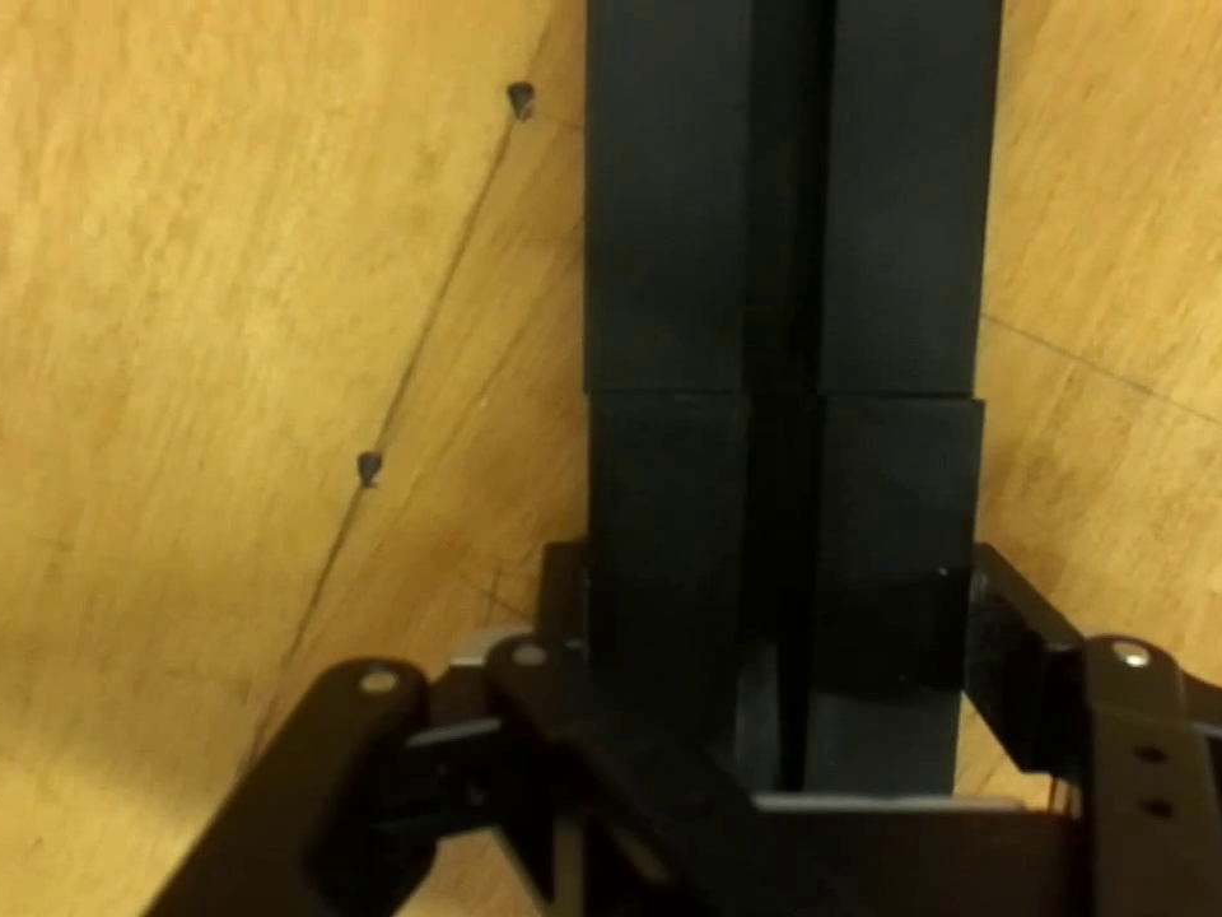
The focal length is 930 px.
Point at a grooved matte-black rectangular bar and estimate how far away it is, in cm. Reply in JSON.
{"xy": [918, 46], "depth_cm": 13.7}
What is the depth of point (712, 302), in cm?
14.2
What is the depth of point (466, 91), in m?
0.157
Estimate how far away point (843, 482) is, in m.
0.146
